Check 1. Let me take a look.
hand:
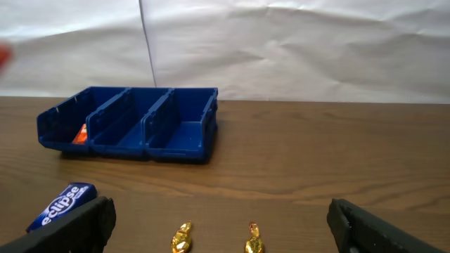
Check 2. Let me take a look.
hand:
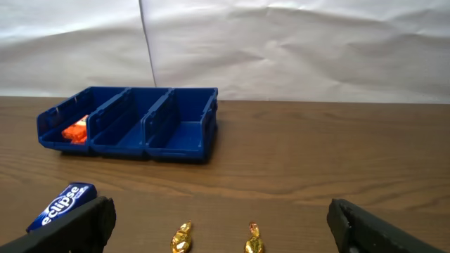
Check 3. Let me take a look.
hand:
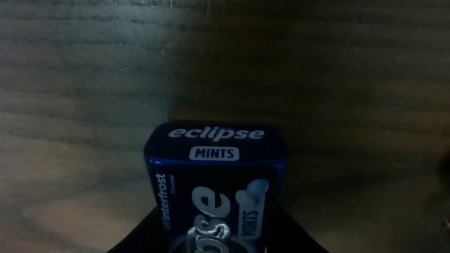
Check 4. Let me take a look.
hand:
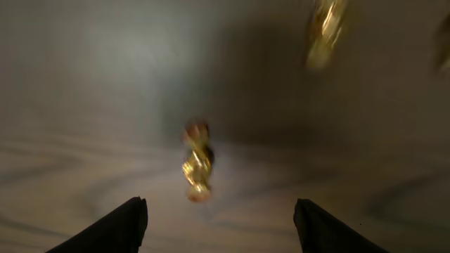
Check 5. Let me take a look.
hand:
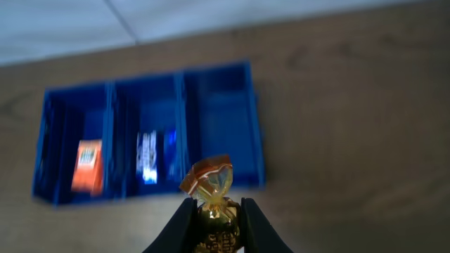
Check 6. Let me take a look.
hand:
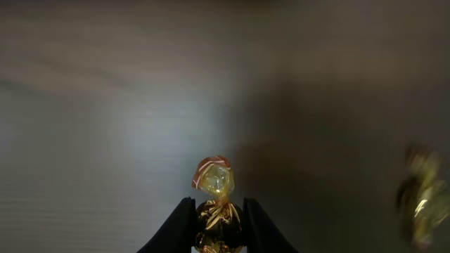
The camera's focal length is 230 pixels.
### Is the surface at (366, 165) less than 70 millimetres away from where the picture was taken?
no

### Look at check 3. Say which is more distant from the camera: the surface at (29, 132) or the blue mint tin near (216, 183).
the surface at (29, 132)

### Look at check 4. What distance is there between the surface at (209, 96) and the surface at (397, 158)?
roughly 146 millimetres

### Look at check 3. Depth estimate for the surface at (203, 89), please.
roughly 72 millimetres

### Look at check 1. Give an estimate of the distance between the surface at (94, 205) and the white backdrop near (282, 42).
roughly 514 millimetres

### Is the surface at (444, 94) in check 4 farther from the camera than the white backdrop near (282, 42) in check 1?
no

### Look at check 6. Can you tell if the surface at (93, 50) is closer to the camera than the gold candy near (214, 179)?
no

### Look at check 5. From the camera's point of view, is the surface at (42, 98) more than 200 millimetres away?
yes

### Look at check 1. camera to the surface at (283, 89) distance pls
roughly 575 millimetres

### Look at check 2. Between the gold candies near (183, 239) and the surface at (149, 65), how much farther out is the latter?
roughly 319 millimetres

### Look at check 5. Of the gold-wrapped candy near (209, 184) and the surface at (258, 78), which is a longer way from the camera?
the surface at (258, 78)

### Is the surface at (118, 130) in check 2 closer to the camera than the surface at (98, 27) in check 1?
yes

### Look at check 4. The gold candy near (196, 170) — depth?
roughly 169 millimetres

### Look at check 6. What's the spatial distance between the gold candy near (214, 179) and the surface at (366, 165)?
roughly 115 millimetres

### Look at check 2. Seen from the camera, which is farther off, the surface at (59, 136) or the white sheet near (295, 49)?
the white sheet near (295, 49)

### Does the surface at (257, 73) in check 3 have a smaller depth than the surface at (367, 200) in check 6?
yes

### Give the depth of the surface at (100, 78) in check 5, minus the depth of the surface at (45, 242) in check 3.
311 millimetres

